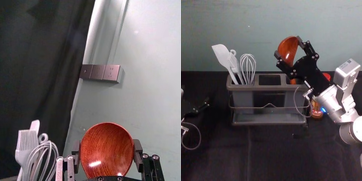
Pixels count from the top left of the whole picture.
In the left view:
Of the point at column 13, row 160 and the point at column 57, row 69, the one with the larger depth is the point at column 57, row 69.
In camera coordinates, the point at column 107, row 64 has a depth of 85 centimeters.
The camera is separated from the point at column 118, row 112 by 75 centimeters.
Measured from the camera, the point at column 105, row 89 is 82 centimeters away.
The point at column 113, row 21 is at a depth of 91 centimeters.
The distance between the lens and the point at column 87, row 66 is 88 centimeters.
Straight-line distance, the point at column 118, row 112 to the point at column 105, row 89: 15 centimeters.
